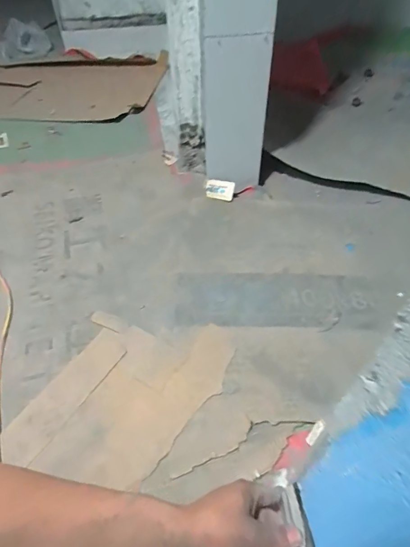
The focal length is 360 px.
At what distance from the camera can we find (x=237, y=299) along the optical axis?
2.500 ft

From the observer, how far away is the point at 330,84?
1.624 metres

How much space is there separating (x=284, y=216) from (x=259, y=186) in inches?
6.04

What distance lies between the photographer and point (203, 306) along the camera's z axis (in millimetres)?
752

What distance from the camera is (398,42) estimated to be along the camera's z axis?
1655 millimetres

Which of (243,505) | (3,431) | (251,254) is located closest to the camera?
(243,505)

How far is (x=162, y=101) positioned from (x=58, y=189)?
0.649 m

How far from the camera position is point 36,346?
712 mm

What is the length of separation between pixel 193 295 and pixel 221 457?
32.1 cm

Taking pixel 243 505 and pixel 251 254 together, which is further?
pixel 251 254

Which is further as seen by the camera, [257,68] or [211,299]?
[257,68]

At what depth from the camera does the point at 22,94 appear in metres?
1.586

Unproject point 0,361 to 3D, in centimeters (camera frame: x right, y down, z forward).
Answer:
(-39.1, 16.7, 69.3)

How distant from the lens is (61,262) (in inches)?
33.60

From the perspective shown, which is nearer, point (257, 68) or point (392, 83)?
point (257, 68)

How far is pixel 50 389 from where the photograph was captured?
645 millimetres

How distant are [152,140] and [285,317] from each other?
0.877 metres

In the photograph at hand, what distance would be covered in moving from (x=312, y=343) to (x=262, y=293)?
0.471 feet

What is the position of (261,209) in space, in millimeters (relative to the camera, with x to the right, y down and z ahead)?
(149, -170, 965)

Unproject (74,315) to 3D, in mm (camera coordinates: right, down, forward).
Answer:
(-272, 87, 755)

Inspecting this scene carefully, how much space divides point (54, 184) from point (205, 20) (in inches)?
23.95

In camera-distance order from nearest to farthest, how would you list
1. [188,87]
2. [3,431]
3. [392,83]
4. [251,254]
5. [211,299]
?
[3,431] → [211,299] → [251,254] → [188,87] → [392,83]

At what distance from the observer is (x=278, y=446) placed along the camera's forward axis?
0.572 metres
